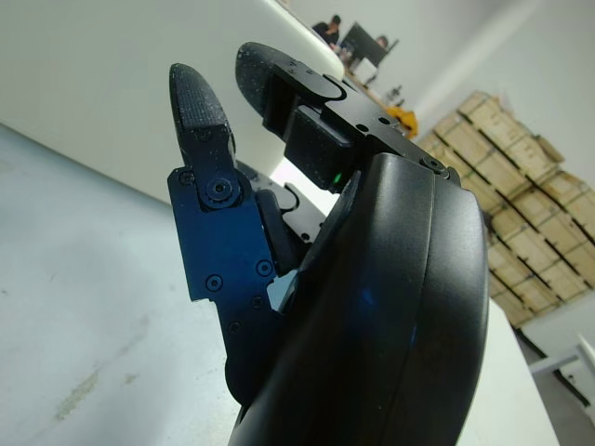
Question: Is pixel 177,163 more than 100 mm from where the picture was taken? Reply YES or NO.
Answer: YES

Question: camera to the white toaster wall @ 111,84 distance pls
[mm]
Answer: 173

Question: For this photo, is pixel 501,81 or pixel 131,198 closer to the camera?
Answer: pixel 131,198

Question: Could you figure out which of pixel 64,313 and pixel 509,398 is farther away?
Answer: pixel 509,398

Question: How much farther from the viewer is pixel 441,23 than pixel 244,345? [mm]
Answer: 2965

